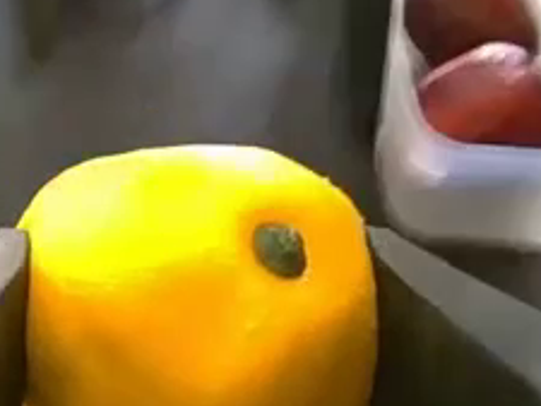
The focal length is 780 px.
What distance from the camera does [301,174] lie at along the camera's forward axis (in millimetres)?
104

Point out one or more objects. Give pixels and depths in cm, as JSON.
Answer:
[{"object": "small yellow lemon-shaped toy", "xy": [193, 327], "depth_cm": 8.8}]

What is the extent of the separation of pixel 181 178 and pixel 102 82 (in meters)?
0.341

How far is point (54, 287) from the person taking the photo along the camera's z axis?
0.093 metres

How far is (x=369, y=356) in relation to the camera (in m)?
0.100

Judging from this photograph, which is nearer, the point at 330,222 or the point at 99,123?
the point at 330,222

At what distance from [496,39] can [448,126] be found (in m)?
0.085

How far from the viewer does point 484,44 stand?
42.0 centimetres

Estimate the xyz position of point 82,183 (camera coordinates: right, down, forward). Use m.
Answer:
(-0.025, -0.002, 0.101)

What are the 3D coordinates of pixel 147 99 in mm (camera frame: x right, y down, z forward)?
(-68, -56, 419)

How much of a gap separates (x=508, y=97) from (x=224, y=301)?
30.1 cm

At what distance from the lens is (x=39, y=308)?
94mm

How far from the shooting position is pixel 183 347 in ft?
0.287

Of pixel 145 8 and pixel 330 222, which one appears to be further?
pixel 145 8

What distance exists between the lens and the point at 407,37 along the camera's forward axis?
46.2 cm

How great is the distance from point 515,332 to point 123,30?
41.1 cm

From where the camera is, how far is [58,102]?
406mm
